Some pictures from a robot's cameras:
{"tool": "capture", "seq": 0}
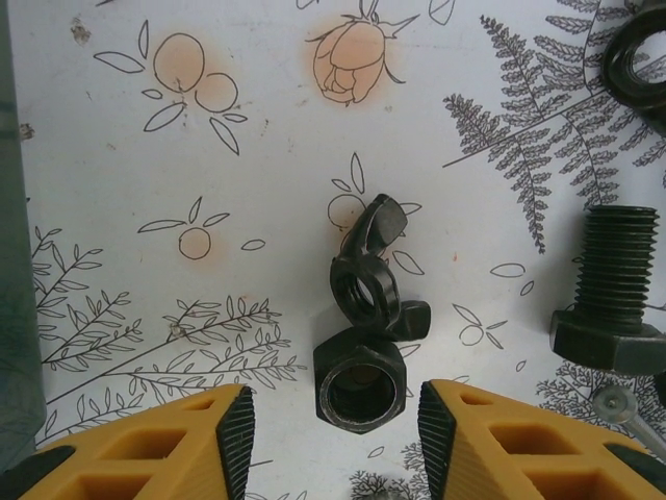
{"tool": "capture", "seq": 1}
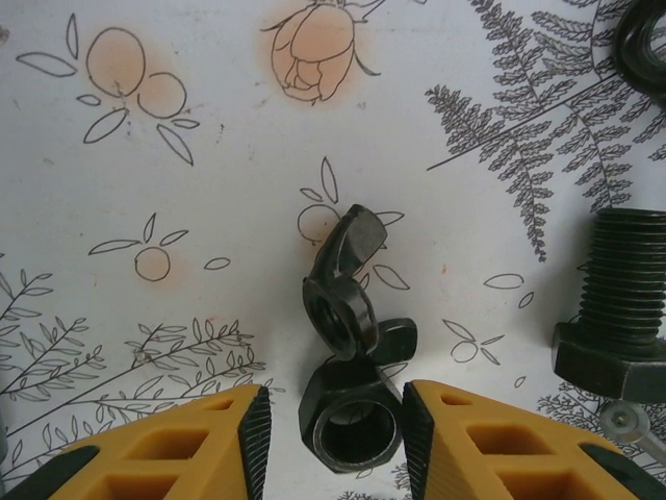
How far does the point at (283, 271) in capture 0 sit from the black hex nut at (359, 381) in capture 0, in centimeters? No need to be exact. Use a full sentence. The point at (283, 271) in capture 0 lies at a distance from the black hex nut at (359, 381) in capture 0 of about 4 centimeters.
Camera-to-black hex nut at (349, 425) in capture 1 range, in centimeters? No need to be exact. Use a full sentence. The black hex nut at (349, 425) in capture 1 has a depth from the camera of 10 centimeters.
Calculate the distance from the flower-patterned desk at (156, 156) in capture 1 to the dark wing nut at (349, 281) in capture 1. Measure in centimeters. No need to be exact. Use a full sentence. A straight line from the flower-patterned desk at (156, 156) in capture 1 to the dark wing nut at (349, 281) in capture 1 would be 5 centimeters long.
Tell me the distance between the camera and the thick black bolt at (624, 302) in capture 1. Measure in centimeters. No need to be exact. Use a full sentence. The picture puts the thick black bolt at (624, 302) in capture 1 at a depth of 9 centimeters.
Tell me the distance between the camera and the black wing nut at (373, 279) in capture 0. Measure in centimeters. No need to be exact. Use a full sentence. The z-distance from the camera to the black wing nut at (373, 279) in capture 0 is 9 centimeters.
